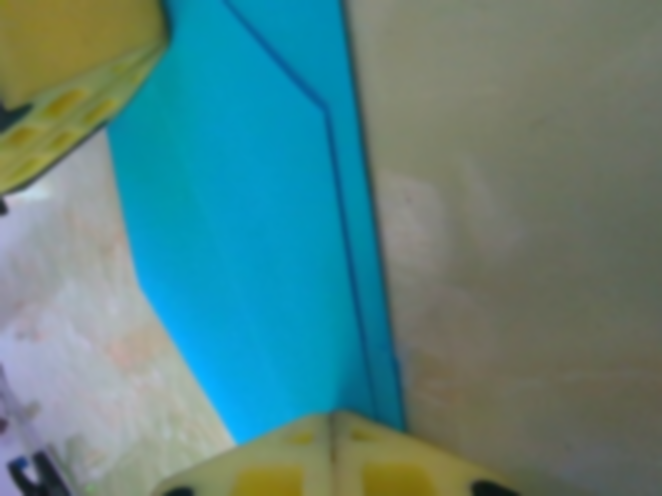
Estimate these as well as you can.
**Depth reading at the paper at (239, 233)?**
Roughly 101 millimeters from the viewpoint.

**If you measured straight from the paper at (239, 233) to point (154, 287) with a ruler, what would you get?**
The distance is about 60 millimeters.

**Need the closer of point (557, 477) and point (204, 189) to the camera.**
Pretty sure it's point (557, 477).

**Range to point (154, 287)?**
Around 145 millimeters.

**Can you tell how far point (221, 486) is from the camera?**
Somewhere near 64 millimeters.

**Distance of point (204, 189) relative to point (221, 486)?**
Best guess: 66 millimeters.

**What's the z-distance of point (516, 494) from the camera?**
61 millimeters.

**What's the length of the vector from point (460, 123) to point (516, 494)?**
Around 51 millimeters, point to point.

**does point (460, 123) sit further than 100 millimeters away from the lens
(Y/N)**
N.

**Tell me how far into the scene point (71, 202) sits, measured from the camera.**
About 187 millimeters.

